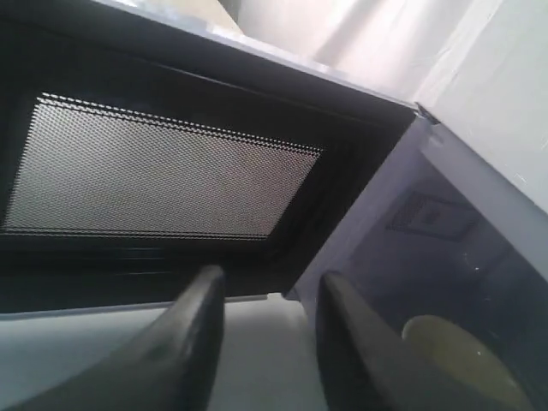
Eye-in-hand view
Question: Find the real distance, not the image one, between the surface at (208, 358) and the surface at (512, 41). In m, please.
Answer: 0.863

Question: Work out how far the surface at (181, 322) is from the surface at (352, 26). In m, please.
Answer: 1.181

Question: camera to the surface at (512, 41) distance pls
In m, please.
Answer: 0.767

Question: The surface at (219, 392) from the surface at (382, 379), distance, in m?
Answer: 0.332

